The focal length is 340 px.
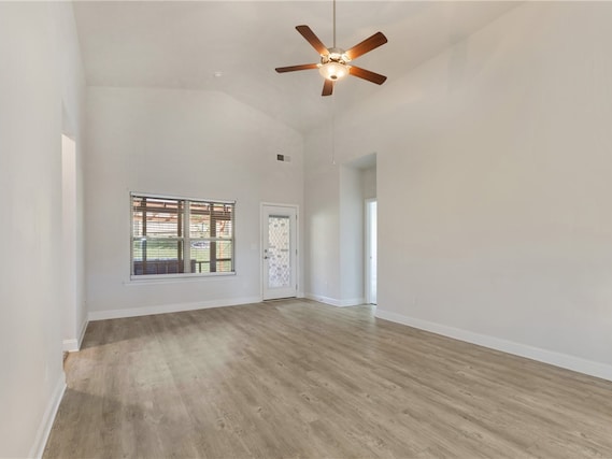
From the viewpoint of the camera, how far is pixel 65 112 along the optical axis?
339cm

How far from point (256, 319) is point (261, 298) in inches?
62.5

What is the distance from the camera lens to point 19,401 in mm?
1774

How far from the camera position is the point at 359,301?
6759 millimetres

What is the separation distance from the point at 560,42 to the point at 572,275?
2407 millimetres

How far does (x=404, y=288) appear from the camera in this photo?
203 inches

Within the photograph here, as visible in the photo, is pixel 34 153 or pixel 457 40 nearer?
pixel 34 153

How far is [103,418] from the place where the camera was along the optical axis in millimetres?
2501

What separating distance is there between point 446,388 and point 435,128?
11.2 feet

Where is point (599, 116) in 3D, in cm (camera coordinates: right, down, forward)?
(281, -108, 311)

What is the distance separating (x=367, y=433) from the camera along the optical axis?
7.32 ft

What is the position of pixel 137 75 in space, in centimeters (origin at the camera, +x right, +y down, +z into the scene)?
(-269, -245, 547)

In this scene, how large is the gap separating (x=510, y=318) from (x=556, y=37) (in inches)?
121

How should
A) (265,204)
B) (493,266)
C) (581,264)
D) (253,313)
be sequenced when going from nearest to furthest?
(581,264) → (493,266) → (253,313) → (265,204)

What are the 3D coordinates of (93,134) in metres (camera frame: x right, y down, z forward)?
(-3.48, -1.55, 5.64)

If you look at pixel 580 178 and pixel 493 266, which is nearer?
pixel 580 178

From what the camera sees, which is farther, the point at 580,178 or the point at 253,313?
the point at 253,313

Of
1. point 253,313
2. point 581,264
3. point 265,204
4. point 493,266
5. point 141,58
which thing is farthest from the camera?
point 265,204

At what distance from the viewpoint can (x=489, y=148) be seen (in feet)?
13.1

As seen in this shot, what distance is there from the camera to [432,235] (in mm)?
4715

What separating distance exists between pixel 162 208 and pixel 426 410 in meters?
5.43

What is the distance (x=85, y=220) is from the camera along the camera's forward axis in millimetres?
5409

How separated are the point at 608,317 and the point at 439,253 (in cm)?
191
